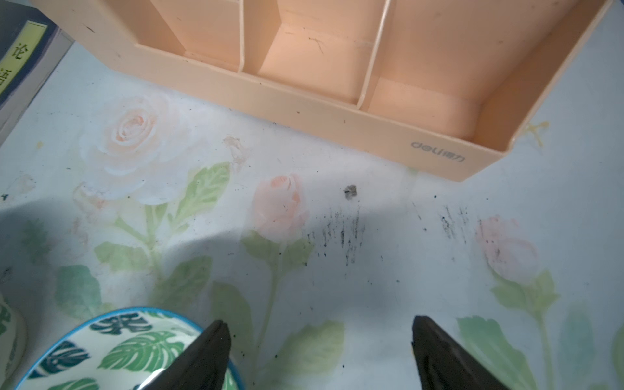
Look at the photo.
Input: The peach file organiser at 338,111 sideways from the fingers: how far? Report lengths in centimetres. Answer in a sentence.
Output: Laterally, the peach file organiser at 338,111 lies away from the gripper tips by 1.4 centimetres to the right.
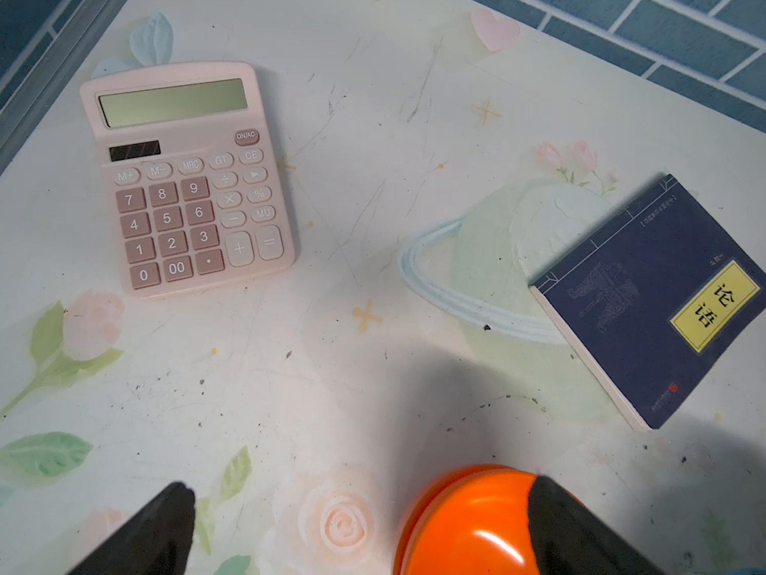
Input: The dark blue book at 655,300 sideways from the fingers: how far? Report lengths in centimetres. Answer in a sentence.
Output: Laterally, the dark blue book at 655,300 lies away from the gripper tips by 24.1 centimetres to the right.
